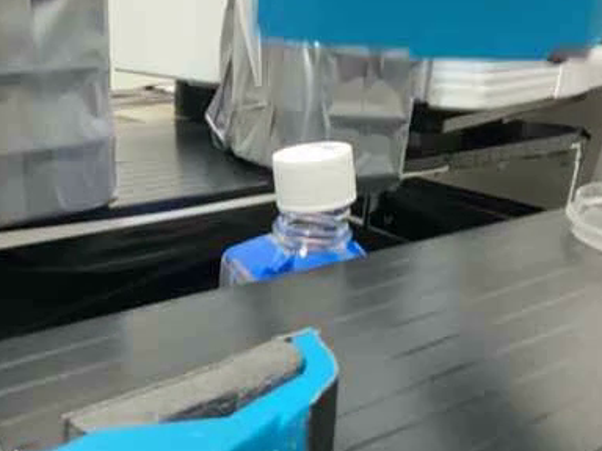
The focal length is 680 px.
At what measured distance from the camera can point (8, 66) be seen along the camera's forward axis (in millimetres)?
315

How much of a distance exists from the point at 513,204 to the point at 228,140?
1.244 feet

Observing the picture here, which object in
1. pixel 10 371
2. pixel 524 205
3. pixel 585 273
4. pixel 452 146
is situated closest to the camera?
pixel 10 371

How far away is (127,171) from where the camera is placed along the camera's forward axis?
45.7 cm

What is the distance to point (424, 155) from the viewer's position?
53.9 cm

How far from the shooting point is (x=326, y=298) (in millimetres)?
273

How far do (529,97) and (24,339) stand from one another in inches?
17.38

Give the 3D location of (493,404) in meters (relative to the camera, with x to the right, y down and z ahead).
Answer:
(0.056, 0.053, 0.206)

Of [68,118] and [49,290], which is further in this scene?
[49,290]

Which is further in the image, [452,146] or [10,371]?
[452,146]

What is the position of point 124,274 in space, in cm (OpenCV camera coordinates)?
(-18.4, 5.2, 70.1)

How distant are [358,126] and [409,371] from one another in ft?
0.82

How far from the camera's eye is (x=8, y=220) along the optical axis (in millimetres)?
333

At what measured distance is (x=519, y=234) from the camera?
1.203ft

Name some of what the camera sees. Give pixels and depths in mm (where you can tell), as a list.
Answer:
- black bench [485, 403]: 206 mm
- white screw cap [315, 176]: 327 mm
- small clear bottle [309, 221]

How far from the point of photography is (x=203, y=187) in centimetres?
42.9

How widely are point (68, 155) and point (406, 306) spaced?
188 mm

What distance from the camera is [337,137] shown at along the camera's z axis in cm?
44.0
